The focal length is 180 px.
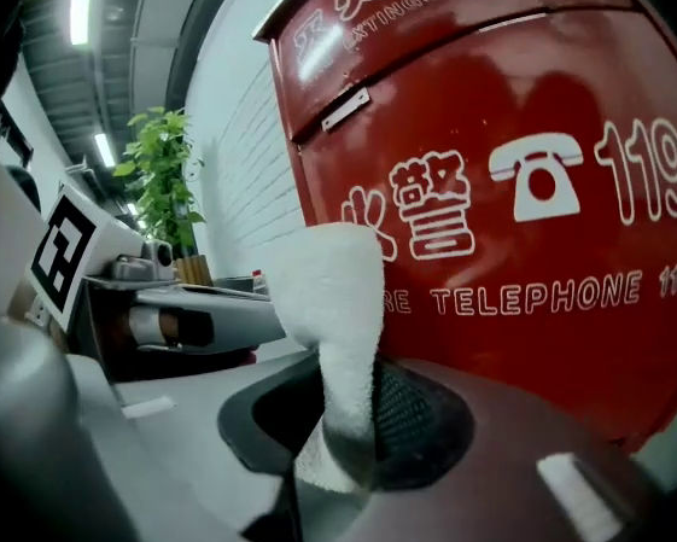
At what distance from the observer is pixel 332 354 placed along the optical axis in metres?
0.085

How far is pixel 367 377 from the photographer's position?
0.277 ft

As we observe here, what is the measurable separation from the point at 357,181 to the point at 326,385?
0.424ft

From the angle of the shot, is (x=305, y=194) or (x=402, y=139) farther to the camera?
(x=305, y=194)

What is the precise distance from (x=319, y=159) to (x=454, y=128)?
107 mm

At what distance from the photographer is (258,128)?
1.870 feet

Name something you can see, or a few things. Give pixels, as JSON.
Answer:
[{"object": "fire extinguisher box", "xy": [533, 261]}]

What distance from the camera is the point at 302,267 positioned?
86 millimetres

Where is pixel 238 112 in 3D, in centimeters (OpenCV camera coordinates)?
(-50.4, -75.8, 64.9)

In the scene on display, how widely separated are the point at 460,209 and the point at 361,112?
95 mm

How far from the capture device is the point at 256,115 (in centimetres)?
56.0

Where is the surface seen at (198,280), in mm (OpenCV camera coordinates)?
(-1011, 80, 1151)

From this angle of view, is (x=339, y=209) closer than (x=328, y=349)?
No

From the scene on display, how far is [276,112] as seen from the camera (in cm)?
48.0

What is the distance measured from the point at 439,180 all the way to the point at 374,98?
0.243ft

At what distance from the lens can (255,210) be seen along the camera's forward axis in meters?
0.735

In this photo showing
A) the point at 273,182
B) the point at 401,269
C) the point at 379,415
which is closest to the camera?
the point at 379,415

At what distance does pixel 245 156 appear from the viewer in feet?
2.244
